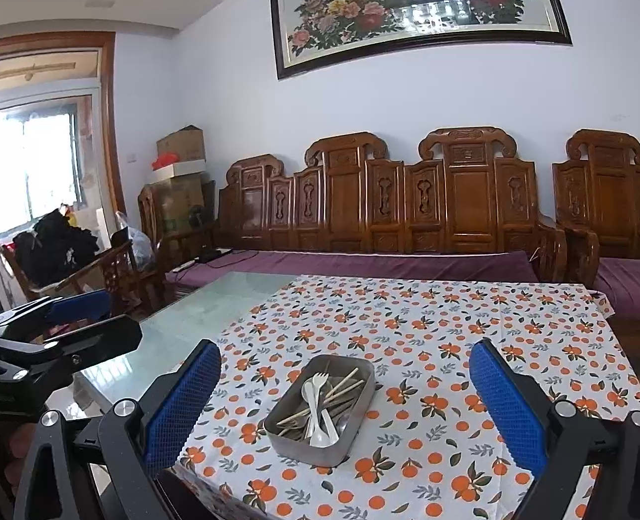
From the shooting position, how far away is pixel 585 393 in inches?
13.60

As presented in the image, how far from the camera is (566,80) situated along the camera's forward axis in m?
0.99

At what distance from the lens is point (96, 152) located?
1847mm

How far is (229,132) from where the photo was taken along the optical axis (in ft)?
7.02

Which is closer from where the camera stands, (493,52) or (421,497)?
(421,497)

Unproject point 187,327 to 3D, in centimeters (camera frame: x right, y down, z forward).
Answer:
(-40.7, 20.4, 86.5)

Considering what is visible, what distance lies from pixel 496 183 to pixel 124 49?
117.19 inches

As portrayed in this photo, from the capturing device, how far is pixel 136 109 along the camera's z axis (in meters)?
2.03

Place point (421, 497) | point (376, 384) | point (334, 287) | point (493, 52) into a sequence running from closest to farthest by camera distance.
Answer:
1. point (421, 497)
2. point (376, 384)
3. point (334, 287)
4. point (493, 52)

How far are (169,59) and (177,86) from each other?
298 mm

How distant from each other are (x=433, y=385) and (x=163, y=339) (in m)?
0.73

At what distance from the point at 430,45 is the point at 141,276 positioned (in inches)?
89.41

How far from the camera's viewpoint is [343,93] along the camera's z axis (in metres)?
1.64

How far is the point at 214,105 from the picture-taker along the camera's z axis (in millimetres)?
2139

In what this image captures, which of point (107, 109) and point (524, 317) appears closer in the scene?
point (524, 317)

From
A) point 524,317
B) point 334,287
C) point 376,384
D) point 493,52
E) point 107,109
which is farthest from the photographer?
point 107,109

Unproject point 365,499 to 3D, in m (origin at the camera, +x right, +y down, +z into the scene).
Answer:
(0.051, 0.310, 0.305)

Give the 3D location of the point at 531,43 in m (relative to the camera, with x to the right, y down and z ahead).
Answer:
(1.079, -1.153, 1.021)

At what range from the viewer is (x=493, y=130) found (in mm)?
1272

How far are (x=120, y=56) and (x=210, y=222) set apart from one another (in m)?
1.75

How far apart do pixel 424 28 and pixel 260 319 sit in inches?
65.71

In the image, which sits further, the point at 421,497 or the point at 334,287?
the point at 334,287

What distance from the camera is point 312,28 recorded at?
1.55 metres
